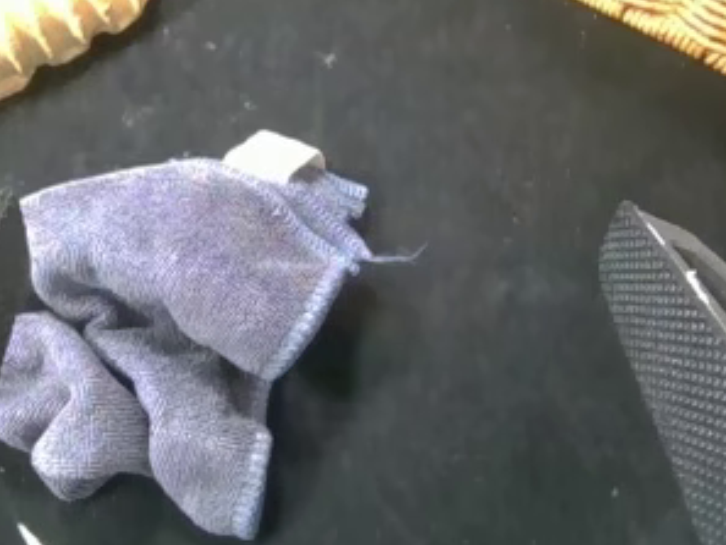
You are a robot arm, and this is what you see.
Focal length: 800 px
distance camera pixel (265,160) 259 mm.
Of the two, the cloth located at (309,221) and pixel (697,350), which is closest to the camera? Pixel (697,350).
Let me know the depth of pixel (614,328). 256 mm.
